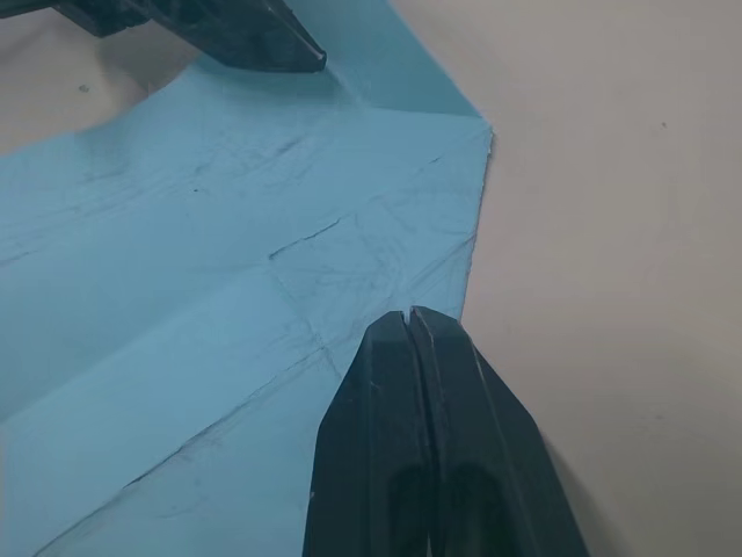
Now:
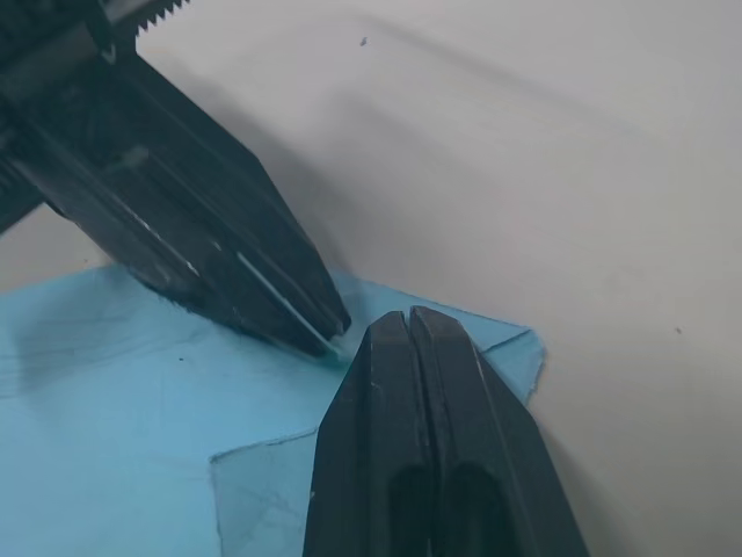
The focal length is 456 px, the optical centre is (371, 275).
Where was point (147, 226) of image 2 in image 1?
out of view
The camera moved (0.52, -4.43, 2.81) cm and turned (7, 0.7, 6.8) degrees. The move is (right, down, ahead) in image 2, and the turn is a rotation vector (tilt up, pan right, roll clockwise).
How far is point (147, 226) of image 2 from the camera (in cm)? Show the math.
In image 1: out of view, so can't triangulate
Depth by eye: about 8.3 cm
